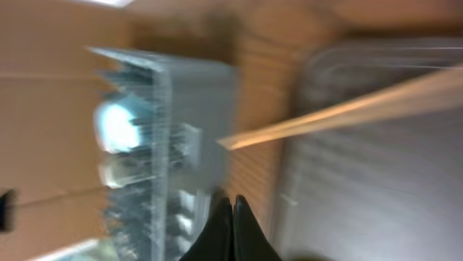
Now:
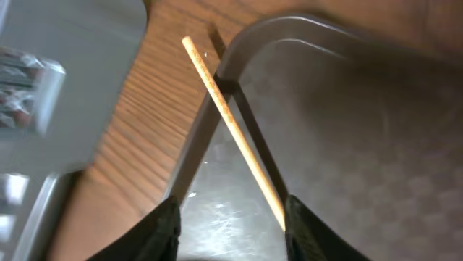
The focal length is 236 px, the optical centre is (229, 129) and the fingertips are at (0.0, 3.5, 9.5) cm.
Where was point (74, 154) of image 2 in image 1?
[213, 179]
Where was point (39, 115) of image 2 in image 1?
[192, 161]
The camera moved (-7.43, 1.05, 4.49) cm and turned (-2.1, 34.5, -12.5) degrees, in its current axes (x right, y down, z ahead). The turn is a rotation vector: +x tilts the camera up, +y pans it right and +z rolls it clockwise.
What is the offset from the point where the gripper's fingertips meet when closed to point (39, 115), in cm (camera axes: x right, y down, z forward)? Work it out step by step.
Same point in image 1: (192, 161)
Lens distortion: small
With the camera's turn undone = (192, 161) rotated by (2.1, -34.5, 12.5) degrees = (-1, 130)
Parallax in x = -1 - 39 = -40 px
Pixels from centre = -1 - 229 = -230 px
Depth = (focal length * move right - pixels from centre * move ahead) / parallax = (236 * (-7.43) - (-230) * 4.49) / (-40) = (-1753.48 - (-1032.7)) / (-40) = -720.78 / (-40) = 18.0 cm
Right of the camera ~ -14.7 cm
Down from the camera ~ -1.1 cm
Offset = (right, down, depth) - fingertips = (-14.7, -1.1, 18.0) - (0.0, 3.5, 9.5) = (-14.7, -4.6, 8.5) cm
Would the fingertips close on that exact spot? no
